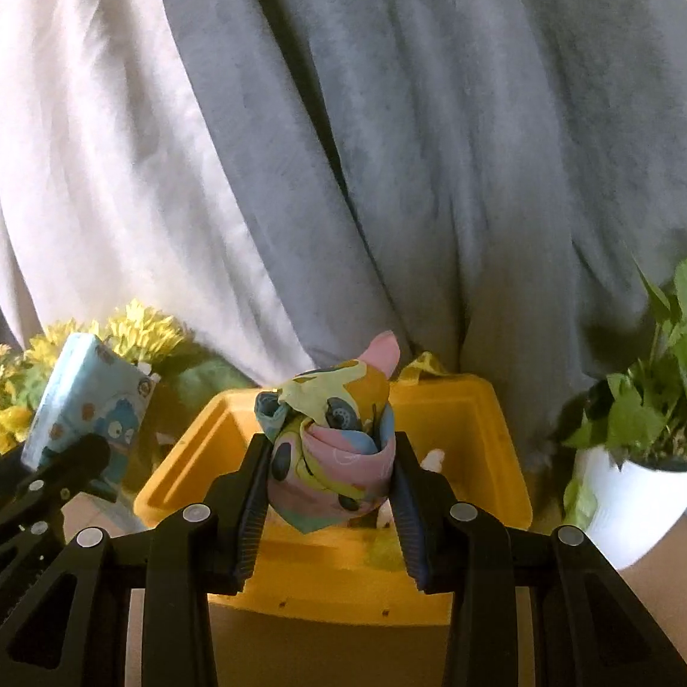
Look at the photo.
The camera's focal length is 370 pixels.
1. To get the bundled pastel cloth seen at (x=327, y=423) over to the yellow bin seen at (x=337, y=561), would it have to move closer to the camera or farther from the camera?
farther
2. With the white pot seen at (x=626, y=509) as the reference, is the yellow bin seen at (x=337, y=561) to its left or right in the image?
left
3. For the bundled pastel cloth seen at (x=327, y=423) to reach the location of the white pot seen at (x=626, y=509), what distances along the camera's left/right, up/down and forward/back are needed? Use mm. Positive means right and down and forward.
+224, +100, +82
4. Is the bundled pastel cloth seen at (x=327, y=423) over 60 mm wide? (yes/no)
no
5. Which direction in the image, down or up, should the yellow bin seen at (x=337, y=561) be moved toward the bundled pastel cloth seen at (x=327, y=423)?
up
